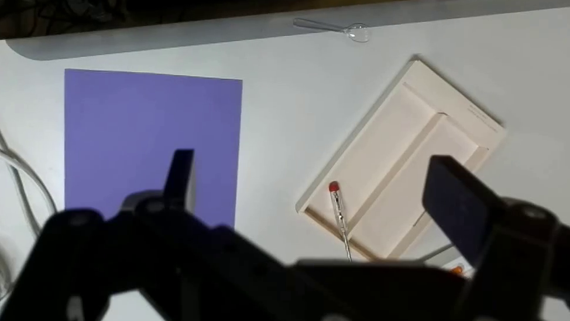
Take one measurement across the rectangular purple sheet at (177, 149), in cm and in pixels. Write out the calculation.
Real size ≈ 25.8 cm
Edges: (65, 142), (238, 153)
Size in pixels = √((238 − 65)² + (153 − 142)²) = 173 px
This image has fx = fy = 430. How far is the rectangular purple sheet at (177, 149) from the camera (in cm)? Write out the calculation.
Distance from the camera = focal length × real size / size in pixels = 430 × 25.8 / 173 = 64.1 cm
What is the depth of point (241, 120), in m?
0.65
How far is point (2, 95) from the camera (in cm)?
61.6
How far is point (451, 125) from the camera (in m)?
0.68
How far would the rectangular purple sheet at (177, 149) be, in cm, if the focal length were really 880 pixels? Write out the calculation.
Distance from the camera = focal length × real size / size in pixels = 880 × 25.8 / 173 = 131.2 cm
